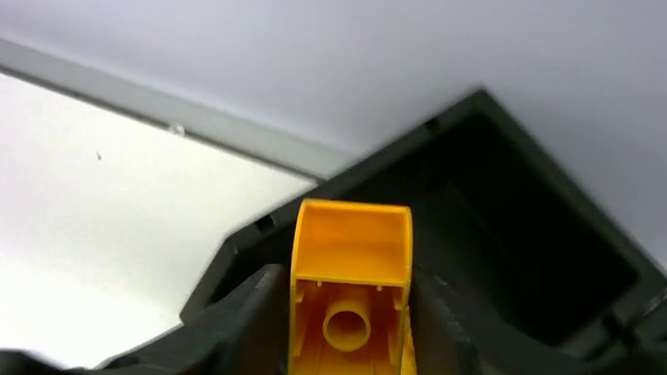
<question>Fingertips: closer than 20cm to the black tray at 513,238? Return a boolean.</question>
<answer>True</answer>
